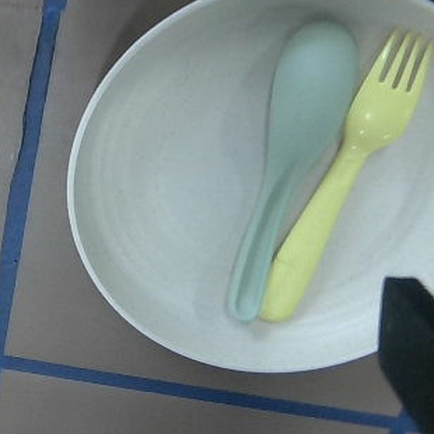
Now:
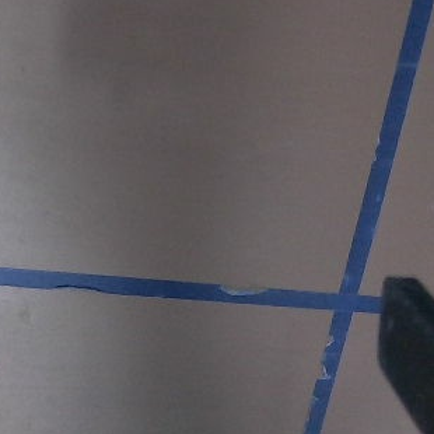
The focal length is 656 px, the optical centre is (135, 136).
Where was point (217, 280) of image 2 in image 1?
out of view
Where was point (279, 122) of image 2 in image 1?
out of view
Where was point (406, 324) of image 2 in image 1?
on the gripper
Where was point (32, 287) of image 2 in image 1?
out of view
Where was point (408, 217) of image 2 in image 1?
out of view
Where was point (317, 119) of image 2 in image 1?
out of view
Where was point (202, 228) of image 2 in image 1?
out of view
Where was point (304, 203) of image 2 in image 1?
out of view
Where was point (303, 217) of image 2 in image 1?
out of view
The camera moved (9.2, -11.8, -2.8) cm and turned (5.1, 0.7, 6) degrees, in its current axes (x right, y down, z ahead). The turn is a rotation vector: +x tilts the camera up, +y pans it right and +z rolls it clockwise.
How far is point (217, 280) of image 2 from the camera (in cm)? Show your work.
Match in image 1: out of view, so can't triangulate
Depth by eye ≈ 31.1 cm
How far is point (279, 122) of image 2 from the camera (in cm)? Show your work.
Match in image 1: out of view, so can't triangulate
Depth by eye ≈ 28.7 cm
